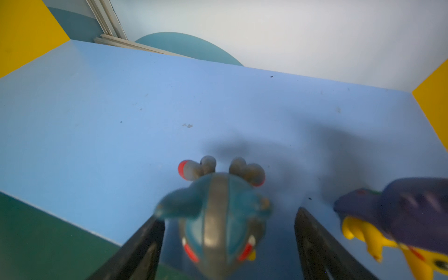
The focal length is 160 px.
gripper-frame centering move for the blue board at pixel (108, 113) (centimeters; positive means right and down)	-12.6, -2.9
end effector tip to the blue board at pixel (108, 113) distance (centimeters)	16.0
